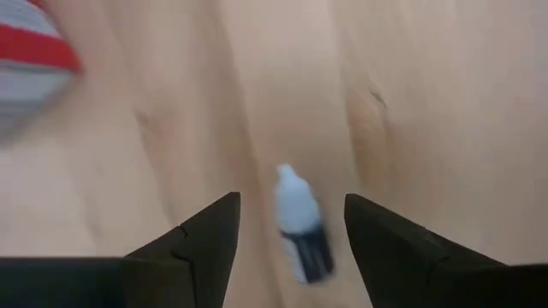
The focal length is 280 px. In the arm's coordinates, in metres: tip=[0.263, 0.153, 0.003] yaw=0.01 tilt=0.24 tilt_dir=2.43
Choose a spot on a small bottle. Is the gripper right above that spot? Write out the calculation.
Small bottle: at (301, 224)
Where the gripper would land: (300, 195)
Error right in the picture ≈ 0.001 m
Error up in the picture ≈ -0.012 m
Picture right, in the arm's axes = (cos(yaw), sin(yaw)) = (cos(0.01), sin(0.01)) = (1.000, 0.010)
Picture up, in the arm's axes = (-sin(yaw), cos(yaw)) = (-0.010, 1.000)
Move = error right · picture right + error up · picture up = 0.001 · (1.000, 0.010) + (-0.012) · (-0.010, 1.000) = (0.001, -0.012) m
Target = tip + move = (0.263, 0.153) + (0.001, -0.012) = (0.264, 0.141) m
Length of the move = √(0.001² + (-0.012)²) = 0.012 m
Lined up (within 0.02 m)? 0.012 < 0.02, so yes
